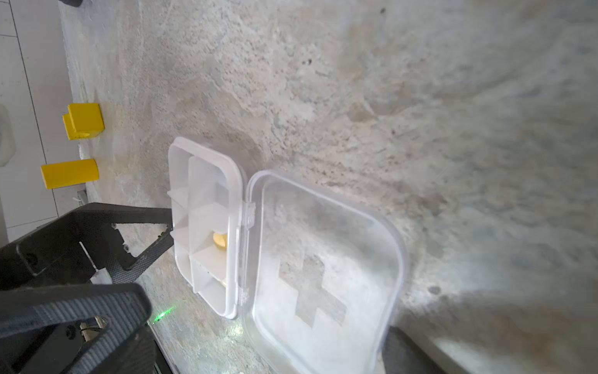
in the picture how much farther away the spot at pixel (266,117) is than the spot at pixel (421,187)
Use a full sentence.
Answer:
Along the optical axis, the spot at pixel (266,117) lies beyond the spot at pixel (421,187) by 3.3 cm.
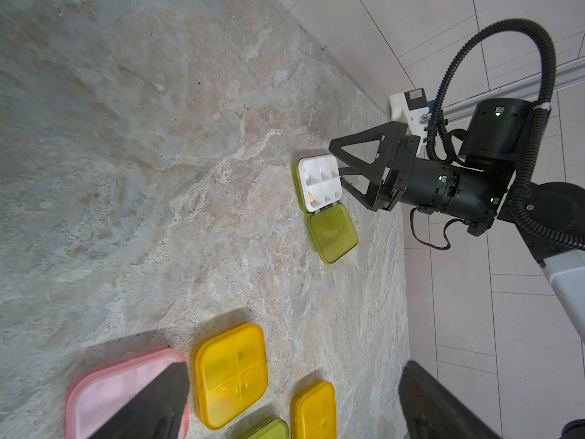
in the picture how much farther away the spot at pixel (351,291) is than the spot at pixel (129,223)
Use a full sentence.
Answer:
Along the optical axis, the spot at pixel (351,291) lies beyond the spot at pixel (129,223) by 22.7 cm.
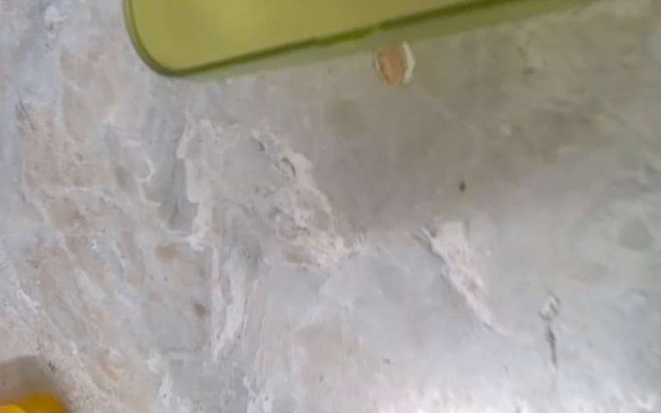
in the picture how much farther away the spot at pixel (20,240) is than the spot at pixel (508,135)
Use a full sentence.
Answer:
Along the optical axis, the spot at pixel (20,240) lies beyond the spot at pixel (508,135) by 10.3 cm.
